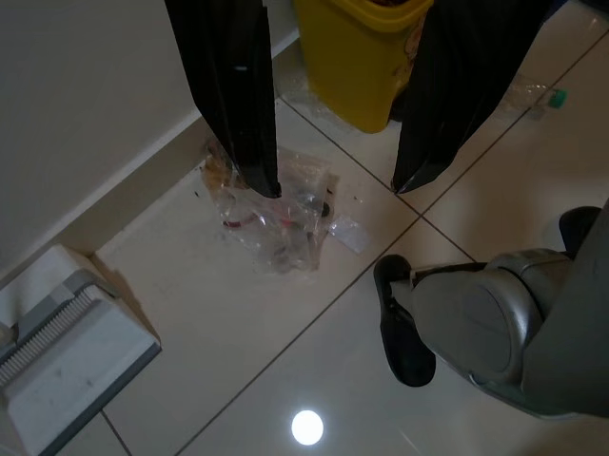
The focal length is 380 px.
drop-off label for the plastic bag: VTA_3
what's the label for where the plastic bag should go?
the plastic bag should go to VTA_3.
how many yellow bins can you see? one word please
one
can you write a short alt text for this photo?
an open black gripper hovers over a clear plastic bag on a tiled floor, near a yellow bin and a dustpan.
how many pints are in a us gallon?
eight pints
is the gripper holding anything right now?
no, nothing
Depth estimate for the spot at (127,420), please. (Unit: inches)
22.5
